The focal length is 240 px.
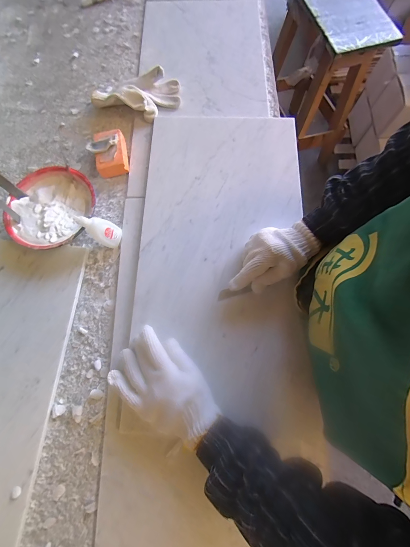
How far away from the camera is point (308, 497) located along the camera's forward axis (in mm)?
245

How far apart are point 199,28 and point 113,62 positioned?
239mm

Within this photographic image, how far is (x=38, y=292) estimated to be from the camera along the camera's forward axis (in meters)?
0.433

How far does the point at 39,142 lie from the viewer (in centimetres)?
53.3

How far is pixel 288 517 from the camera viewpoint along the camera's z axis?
23.6cm

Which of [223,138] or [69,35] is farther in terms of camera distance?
[69,35]

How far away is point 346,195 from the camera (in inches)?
13.12

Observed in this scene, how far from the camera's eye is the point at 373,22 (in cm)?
83.8

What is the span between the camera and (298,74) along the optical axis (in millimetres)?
1067

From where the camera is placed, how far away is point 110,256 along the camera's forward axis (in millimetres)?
463

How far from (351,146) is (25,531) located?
1.787 m

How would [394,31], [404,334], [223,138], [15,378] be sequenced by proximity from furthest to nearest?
[394,31]
[223,138]
[15,378]
[404,334]

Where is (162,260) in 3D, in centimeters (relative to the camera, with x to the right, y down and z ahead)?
(-7.6, -2.4, 43.2)

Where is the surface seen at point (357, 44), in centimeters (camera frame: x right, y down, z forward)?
(51.9, -77.7, 81.8)

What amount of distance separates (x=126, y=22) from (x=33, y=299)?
2.385ft

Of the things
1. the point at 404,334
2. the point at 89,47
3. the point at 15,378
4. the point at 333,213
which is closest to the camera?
the point at 404,334

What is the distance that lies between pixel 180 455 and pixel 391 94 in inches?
60.78

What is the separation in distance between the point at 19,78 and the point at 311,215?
0.751 m

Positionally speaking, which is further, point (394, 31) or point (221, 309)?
point (394, 31)

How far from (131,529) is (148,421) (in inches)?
6.01

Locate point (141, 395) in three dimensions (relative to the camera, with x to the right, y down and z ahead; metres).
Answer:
(-0.090, 0.174, 0.344)

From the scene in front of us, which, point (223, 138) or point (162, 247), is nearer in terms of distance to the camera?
point (162, 247)

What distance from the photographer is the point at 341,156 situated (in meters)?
1.353
